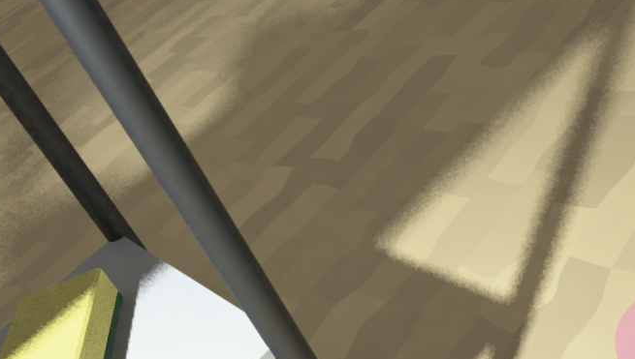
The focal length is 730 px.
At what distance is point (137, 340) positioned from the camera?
453 mm

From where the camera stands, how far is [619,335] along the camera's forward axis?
573 millimetres

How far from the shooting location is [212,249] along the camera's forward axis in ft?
1.17

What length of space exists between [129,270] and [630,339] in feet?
1.25

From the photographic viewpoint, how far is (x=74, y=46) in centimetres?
29.7

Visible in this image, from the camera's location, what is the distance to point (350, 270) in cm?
83.6

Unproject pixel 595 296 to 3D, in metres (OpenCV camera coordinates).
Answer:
(0.254, 0.107, 0.672)

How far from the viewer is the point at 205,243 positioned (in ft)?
1.16

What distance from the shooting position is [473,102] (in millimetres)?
1010

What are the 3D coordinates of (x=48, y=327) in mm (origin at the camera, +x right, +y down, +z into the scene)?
(-164, 91, 447)

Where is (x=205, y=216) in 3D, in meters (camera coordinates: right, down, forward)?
(-0.053, 0.017, 0.346)

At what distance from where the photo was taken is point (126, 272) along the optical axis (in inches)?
20.46

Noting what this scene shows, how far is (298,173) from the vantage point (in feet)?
3.44
